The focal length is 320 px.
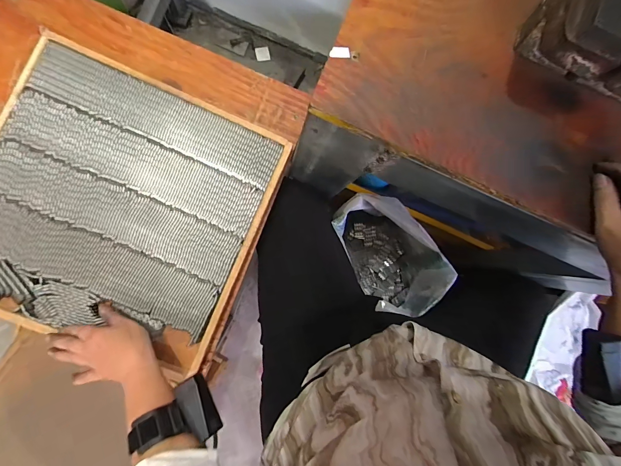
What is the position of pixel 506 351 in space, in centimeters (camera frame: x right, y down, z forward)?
(39.5, 24.0, 64.4)

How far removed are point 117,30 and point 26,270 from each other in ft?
1.28

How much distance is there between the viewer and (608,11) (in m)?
0.24

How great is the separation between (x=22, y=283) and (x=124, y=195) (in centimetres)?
18.6

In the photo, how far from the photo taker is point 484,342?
66.9 cm

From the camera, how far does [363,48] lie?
318 millimetres

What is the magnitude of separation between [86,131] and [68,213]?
12.3 centimetres

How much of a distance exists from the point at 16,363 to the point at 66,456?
0.22m

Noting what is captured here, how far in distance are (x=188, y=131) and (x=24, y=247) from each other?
0.925 ft

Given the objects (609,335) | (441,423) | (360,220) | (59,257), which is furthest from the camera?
(360,220)

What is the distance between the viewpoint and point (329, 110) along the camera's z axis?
0.31 meters

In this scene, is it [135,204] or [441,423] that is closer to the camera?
[441,423]

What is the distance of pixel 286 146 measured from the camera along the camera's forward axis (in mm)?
505

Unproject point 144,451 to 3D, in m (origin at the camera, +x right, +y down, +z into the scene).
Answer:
(-0.181, 0.238, 0.348)

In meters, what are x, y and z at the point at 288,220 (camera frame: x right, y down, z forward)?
(-0.043, -0.023, 0.612)

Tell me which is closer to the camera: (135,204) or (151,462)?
(151,462)

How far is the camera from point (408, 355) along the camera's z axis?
0.35m

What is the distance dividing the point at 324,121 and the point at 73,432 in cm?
80.7

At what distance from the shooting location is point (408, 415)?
0.26 meters

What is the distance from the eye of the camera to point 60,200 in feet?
1.51

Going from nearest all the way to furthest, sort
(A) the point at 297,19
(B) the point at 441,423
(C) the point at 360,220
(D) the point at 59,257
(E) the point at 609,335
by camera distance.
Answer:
(B) the point at 441,423 → (E) the point at 609,335 → (D) the point at 59,257 → (C) the point at 360,220 → (A) the point at 297,19

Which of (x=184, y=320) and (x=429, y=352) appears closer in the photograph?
(x=429, y=352)

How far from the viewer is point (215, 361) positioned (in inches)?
30.86
